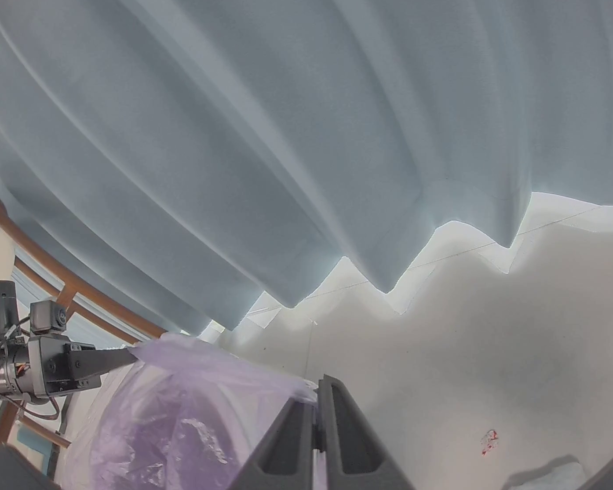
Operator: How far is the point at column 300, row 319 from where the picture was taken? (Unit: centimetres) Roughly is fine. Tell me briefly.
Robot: Roughly 47 cm.
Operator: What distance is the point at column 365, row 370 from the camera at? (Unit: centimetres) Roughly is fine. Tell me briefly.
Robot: Somewhere near 31 cm.
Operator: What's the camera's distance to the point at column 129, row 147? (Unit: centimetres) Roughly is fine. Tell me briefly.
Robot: 26 cm or so.
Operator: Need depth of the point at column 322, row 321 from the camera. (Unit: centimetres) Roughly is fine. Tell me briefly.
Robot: I'd say 43 cm.
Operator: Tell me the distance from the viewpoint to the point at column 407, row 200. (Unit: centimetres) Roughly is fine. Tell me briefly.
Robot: Depth: 31 cm.
